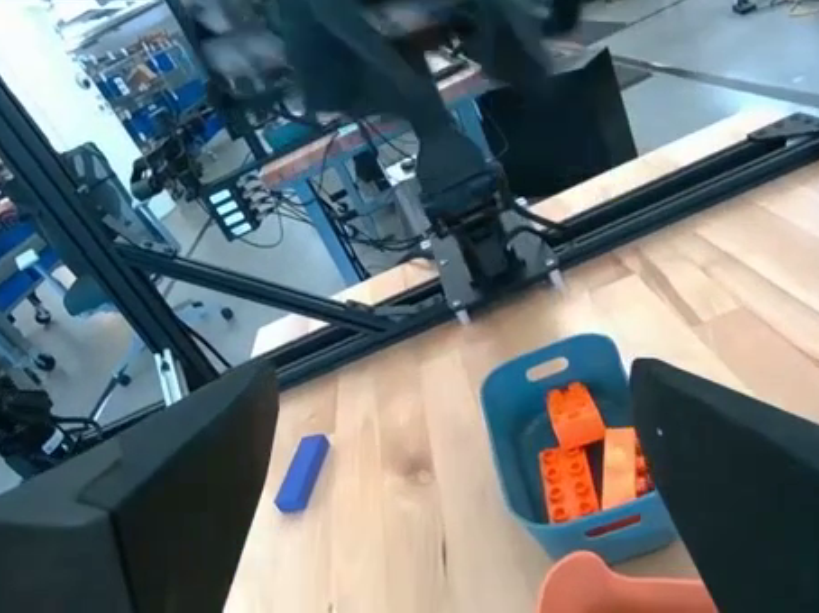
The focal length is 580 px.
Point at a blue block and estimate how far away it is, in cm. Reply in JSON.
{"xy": [291, 502], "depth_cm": 49.3}
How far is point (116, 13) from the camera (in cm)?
420.7
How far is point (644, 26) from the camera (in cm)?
450.3
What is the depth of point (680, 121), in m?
2.802
